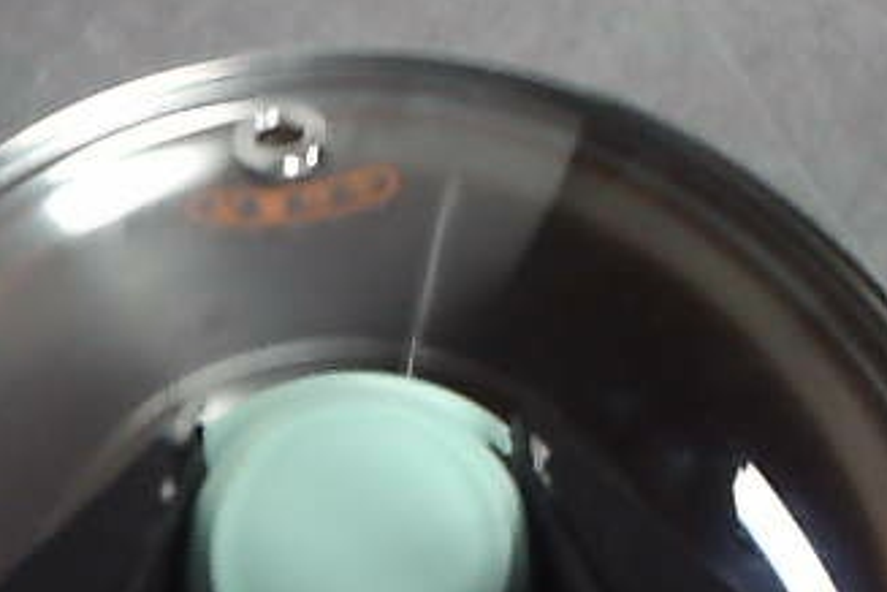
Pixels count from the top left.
> By how much, and which way, is the lid at (212, 232) off to the side of the gripper? Give it in mm.
24 to the left
> What distance separates the lid at (212, 232) from the camera? Give it in mm.
195
